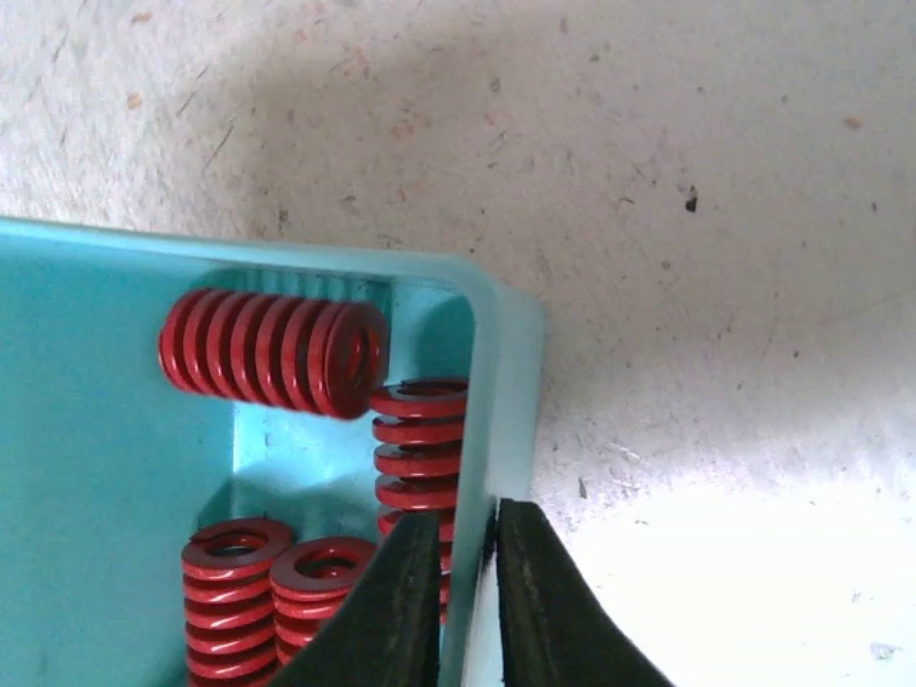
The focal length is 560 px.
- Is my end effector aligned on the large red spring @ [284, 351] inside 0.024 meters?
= no
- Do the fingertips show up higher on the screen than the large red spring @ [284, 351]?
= no
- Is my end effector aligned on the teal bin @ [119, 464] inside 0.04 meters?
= no
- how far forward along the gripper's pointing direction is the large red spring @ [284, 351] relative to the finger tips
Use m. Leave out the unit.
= 0.04
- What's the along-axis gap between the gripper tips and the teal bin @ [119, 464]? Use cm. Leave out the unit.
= 4
